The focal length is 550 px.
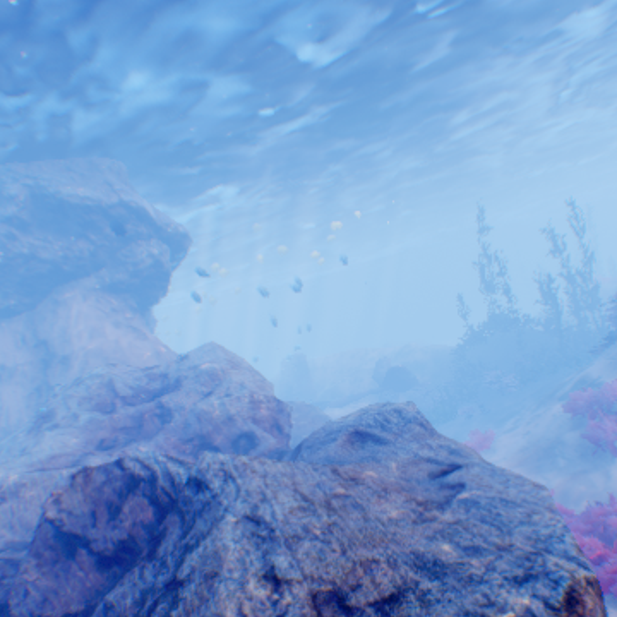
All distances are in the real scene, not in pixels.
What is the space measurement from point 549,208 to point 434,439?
78721 mm

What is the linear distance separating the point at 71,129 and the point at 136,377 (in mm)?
8519

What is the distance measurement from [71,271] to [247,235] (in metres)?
21.5

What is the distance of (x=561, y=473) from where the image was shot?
12.7m

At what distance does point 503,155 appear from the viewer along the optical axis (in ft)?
120

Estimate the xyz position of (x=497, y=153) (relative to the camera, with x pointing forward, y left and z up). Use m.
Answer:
(35.57, -12.39, 9.81)

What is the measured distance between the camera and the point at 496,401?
24.5 metres

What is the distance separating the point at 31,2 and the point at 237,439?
956 cm

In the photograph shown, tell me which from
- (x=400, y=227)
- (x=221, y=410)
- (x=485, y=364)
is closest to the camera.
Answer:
(x=221, y=410)

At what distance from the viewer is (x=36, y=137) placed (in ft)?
60.6

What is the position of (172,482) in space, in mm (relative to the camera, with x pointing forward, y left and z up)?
(6406, 1534, -2041)

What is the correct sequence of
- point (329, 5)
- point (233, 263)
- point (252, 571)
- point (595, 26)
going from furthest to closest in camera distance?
point (233, 263) → point (595, 26) → point (329, 5) → point (252, 571)

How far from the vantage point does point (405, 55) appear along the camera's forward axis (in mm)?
18832

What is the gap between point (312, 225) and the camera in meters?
43.0

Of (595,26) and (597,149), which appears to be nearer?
(595,26)

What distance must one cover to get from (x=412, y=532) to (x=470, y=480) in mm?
1419

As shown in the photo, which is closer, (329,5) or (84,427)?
(84,427)

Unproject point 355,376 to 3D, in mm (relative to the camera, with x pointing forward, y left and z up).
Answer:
(31697, -2898, -4067)

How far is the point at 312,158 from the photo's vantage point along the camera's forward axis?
88.6 ft

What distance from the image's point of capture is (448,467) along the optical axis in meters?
6.25

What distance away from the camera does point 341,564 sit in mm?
4090

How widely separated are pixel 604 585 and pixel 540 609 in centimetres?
436

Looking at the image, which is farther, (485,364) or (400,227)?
(400,227)
